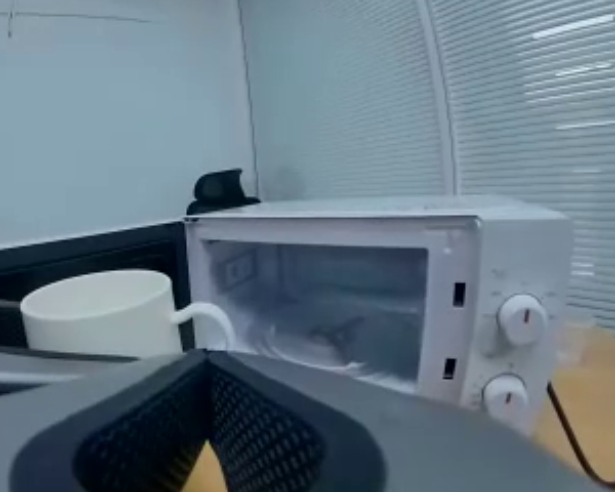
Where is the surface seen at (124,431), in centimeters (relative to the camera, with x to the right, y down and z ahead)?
(-4.1, 4.8, 6.2)

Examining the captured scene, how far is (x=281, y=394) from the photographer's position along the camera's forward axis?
83 millimetres

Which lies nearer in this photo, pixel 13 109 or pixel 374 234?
pixel 374 234

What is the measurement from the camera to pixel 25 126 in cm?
112.6

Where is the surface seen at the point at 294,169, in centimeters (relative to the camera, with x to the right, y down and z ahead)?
(-5.9, -39.7, 159.4)

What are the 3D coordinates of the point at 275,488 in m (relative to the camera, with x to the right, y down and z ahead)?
(-0.005, 0.068, 0.078)

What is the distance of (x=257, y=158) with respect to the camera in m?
1.80

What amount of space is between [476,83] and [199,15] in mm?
1873

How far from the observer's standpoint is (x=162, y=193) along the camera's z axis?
171.2 centimetres

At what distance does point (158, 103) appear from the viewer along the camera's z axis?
1.63 metres

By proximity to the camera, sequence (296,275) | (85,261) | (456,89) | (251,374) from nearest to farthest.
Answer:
(251,374)
(85,261)
(296,275)
(456,89)

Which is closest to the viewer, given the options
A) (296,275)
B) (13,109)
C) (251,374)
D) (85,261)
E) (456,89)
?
(251,374)

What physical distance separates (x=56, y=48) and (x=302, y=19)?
143.2 cm

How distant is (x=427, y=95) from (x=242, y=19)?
52.83 inches

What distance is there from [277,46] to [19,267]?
1692 mm

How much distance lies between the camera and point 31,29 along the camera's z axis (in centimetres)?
103.7

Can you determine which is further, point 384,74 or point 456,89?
point 384,74

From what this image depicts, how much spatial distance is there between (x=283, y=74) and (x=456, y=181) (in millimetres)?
1025

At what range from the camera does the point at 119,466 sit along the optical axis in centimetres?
6.0

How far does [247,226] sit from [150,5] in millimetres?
2127

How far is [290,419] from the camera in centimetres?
7.6

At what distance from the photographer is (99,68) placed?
1355 millimetres

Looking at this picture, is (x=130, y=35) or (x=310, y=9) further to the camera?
(x=130, y=35)
